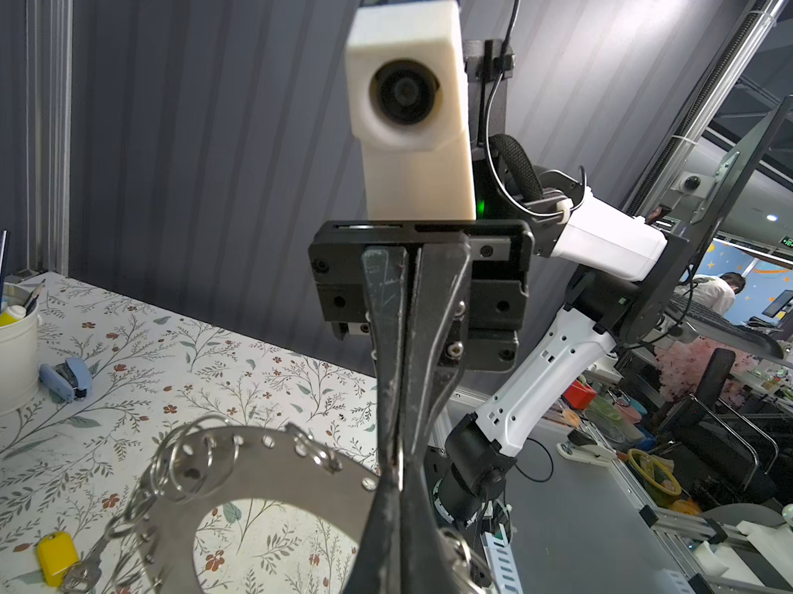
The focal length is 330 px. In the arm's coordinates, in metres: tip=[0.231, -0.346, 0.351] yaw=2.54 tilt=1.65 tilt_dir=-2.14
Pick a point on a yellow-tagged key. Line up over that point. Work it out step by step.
Yellow-tagged key: at (55, 547)
Where the gripper would land: below the picture
Error right in the picture ~ -0.215 m
Error up in the picture ~ 0.139 m
Picture right, in the arm's axes = (cos(yaw), sin(yaw)) = (cos(2.54), sin(2.54)) = (-0.824, 0.566)
Picture up, in the arm's axes = (-sin(yaw), cos(yaw)) = (-0.566, -0.824)
Move = error right * picture right + error up * picture up = -0.215 * (-0.824, 0.566) + 0.139 * (-0.566, -0.824) = (0.098, -0.236) m
New position = tip + move = (0.231, -0.346) + (0.098, -0.236) = (0.329, -0.582) m
Distance to move = sqrt(0.098**2 + (-0.236)**2) = 0.256 m
Lined up before the move (within 0.02 m)? 0.256 >= 0.02, so no
